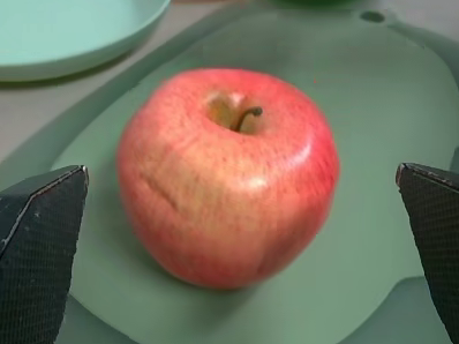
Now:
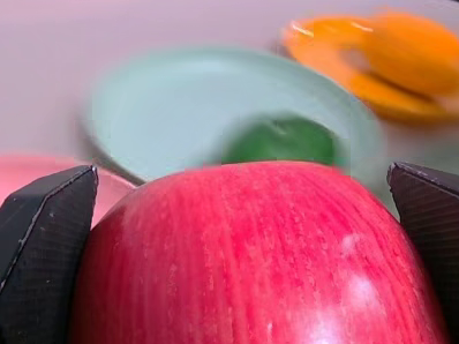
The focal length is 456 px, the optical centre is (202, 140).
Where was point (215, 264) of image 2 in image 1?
moved
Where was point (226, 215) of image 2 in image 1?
moved
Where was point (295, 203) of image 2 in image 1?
moved
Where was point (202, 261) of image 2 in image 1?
moved
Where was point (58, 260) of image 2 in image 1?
on the gripper
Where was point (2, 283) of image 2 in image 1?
on the gripper
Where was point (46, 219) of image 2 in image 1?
on the gripper
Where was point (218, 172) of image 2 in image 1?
moved
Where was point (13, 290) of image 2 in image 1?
on the gripper
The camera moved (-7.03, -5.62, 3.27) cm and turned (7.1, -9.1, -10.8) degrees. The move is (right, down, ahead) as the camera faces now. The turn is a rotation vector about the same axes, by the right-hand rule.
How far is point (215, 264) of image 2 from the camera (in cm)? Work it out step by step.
In image 1: it moved, so can't triangulate
Estimated depth ≈ 6.8 cm
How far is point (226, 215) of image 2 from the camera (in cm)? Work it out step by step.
In image 1: it moved, so can't triangulate
Estimated depth ≈ 7.5 cm
